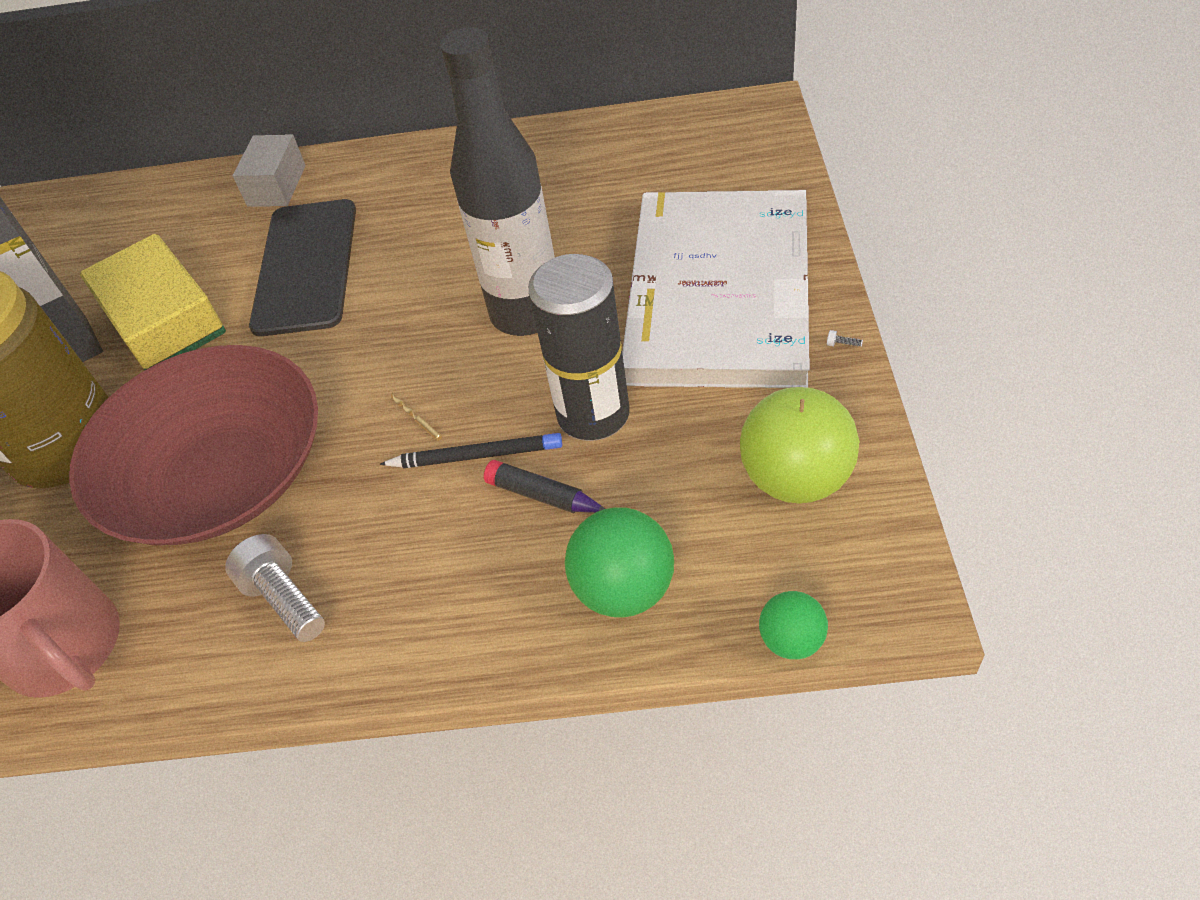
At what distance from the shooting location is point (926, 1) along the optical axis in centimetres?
235.5

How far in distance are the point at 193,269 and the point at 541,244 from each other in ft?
1.13

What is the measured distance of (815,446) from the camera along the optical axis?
2.037ft

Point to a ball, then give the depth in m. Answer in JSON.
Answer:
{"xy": [619, 562], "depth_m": 0.587}

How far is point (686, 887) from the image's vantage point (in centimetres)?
124.2

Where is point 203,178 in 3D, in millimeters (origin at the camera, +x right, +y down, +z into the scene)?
(-375, -257, 964)

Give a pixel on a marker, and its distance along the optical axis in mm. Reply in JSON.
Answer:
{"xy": [539, 488], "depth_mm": 682}

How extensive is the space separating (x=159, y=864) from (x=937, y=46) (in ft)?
7.05

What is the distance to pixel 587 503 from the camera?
0.67 metres

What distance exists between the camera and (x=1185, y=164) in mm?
1927

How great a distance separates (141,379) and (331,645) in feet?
0.86

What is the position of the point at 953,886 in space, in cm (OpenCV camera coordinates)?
(42.0, 51.8, 121.0)

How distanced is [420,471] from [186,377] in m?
0.20

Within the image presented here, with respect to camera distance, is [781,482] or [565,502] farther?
[565,502]

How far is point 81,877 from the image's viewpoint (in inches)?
52.32

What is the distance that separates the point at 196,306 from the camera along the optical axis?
2.619 feet

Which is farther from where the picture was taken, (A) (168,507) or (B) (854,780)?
(B) (854,780)

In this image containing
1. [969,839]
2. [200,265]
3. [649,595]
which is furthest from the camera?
[969,839]

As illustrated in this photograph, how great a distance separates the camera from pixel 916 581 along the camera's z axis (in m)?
0.63
